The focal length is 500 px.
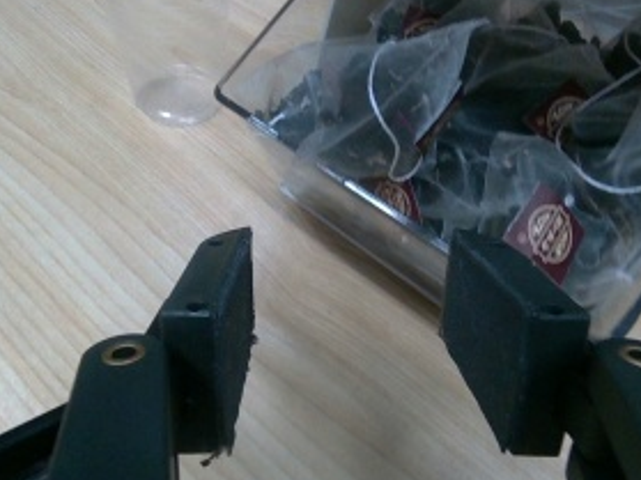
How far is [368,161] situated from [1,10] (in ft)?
1.00

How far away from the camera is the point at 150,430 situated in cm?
5.4

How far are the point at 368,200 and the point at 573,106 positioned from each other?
64 millimetres

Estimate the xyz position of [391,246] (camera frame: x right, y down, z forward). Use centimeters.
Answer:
(2.7, 0.3, 19.4)

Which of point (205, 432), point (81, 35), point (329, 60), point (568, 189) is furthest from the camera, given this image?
point (81, 35)

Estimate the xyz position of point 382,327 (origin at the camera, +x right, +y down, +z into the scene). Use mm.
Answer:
(24, 34, 197)

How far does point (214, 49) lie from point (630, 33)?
0.570ft

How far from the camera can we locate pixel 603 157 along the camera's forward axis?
5.26 inches

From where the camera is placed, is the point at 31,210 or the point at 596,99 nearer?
the point at 596,99

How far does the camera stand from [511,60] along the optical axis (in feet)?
0.51

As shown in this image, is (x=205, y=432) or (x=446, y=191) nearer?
(x=205, y=432)

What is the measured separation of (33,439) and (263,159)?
0.655 feet

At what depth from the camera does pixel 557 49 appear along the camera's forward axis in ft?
0.50

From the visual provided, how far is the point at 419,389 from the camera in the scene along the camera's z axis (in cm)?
18.2

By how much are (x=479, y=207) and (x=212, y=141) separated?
0.15m

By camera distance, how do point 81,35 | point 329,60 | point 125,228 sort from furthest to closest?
point 81,35, point 125,228, point 329,60

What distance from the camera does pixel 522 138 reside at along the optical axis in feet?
0.46

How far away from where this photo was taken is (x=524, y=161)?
0.14 meters

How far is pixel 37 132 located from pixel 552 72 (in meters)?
0.23

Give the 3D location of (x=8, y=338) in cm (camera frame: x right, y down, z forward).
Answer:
(-11.5, 3.6, 17.7)

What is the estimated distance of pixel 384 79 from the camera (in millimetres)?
141

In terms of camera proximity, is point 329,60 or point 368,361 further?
point 368,361

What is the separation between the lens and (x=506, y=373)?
78mm
